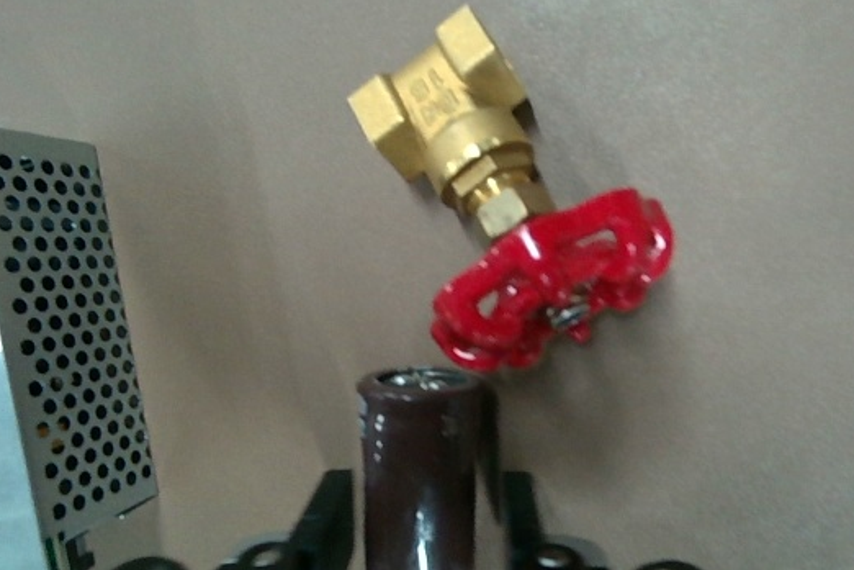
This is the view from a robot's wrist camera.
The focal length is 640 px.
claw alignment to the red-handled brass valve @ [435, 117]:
right by 0 centimetres, up by 10 centimetres
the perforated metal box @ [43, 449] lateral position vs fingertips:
left by 10 centimetres
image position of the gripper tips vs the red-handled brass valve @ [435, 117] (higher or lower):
lower
